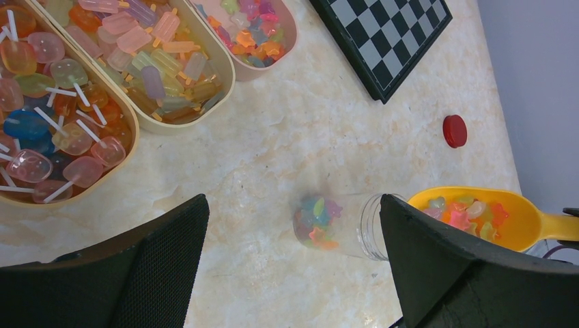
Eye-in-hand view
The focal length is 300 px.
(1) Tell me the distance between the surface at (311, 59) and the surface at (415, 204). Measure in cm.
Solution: 23.4 centimetres
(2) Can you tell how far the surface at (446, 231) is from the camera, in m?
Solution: 0.096 metres
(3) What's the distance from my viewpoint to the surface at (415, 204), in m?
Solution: 0.271 metres
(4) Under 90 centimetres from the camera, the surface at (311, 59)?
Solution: yes
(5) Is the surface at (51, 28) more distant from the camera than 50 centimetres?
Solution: no
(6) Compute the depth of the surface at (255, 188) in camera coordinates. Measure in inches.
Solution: 12.9 inches
